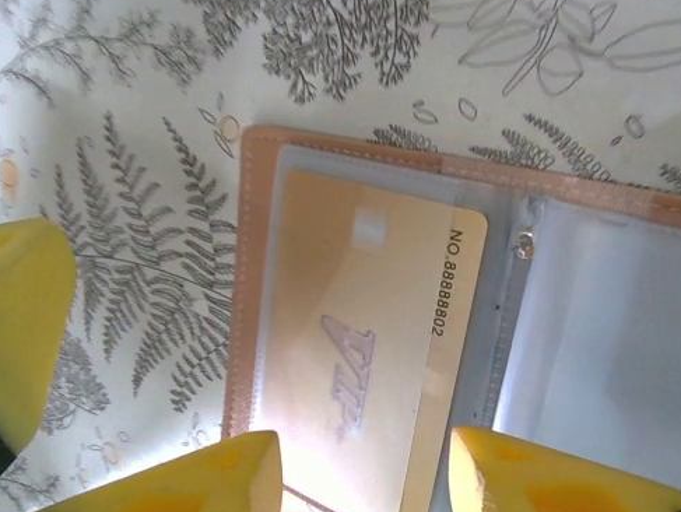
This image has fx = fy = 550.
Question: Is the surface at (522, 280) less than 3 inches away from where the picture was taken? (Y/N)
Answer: N.

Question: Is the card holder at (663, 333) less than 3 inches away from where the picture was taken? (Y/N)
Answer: N.

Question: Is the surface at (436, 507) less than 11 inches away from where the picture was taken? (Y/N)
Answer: Y.

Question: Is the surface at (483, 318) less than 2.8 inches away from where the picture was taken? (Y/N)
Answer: N.

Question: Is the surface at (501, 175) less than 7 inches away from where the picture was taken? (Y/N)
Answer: Y.

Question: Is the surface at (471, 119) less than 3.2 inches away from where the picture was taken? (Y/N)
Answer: N.

